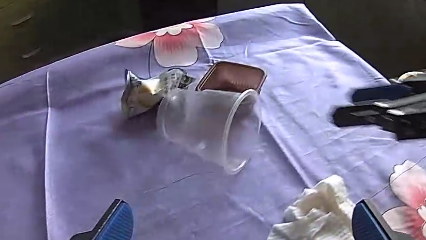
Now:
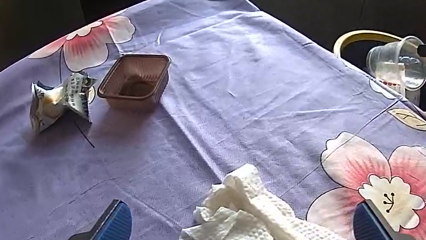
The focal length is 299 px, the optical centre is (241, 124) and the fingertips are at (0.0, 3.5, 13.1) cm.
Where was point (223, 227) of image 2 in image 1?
[314, 225]
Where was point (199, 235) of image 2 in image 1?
[290, 231]
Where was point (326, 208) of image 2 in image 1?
[391, 221]
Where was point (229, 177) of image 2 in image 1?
[322, 184]
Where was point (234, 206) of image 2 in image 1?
[323, 209]
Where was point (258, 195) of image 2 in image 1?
[344, 202]
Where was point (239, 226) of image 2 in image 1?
[327, 226]
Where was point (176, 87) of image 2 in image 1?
[266, 99]
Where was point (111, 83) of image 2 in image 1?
[207, 84]
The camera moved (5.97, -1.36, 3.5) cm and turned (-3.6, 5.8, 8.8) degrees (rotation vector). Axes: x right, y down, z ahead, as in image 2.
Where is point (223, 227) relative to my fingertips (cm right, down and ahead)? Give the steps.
Same point in image 1: (314, 225)
Lens distortion: too large to triangulate
Depth ≈ 20.5 cm
Right of the camera ≈ -1.2 cm
Down from the camera ≈ 7.3 cm
From the fingertips = (right, down, depth) − fingertips = (-1.2, 7.3, 20.5) − (0.0, 3.5, 13.1) = (-1.2, 3.8, 7.4) cm
Is that point where the fingertips would close? no
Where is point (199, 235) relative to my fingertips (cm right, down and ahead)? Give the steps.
Same point in image 1: (290, 231)
Lens distortion: too large to triangulate
Depth ≈ 21.0 cm
Right of the camera ≈ -3.1 cm
Down from the camera ≈ 8.2 cm
From the fingertips = (right, down, depth) − fingertips = (-3.1, 8.2, 21.0) − (0.0, 3.5, 13.1) = (-3.1, 4.7, 7.9) cm
Is that point where the fingertips would close? no
